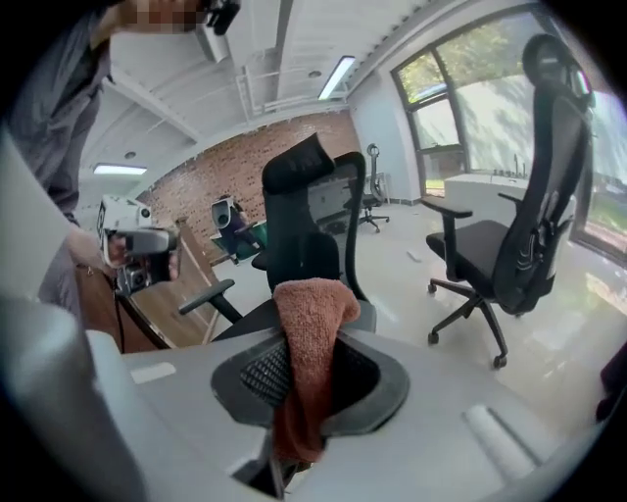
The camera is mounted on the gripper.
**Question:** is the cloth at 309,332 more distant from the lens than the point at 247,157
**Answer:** no

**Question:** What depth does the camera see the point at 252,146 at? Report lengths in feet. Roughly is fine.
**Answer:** 9 feet

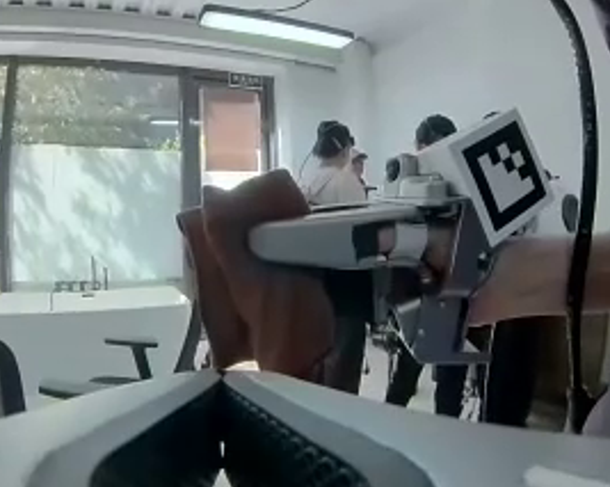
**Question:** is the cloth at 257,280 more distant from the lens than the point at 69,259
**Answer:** no

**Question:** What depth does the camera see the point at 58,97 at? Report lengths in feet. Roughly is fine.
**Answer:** 8 feet

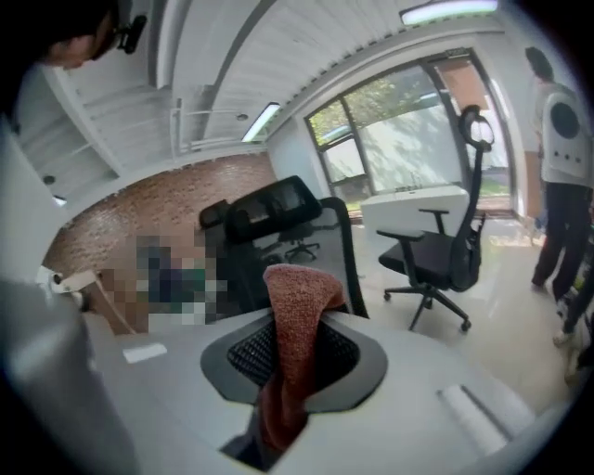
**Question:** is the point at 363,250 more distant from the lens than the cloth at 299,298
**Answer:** yes

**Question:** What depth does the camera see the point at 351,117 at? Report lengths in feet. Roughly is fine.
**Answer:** 7 feet

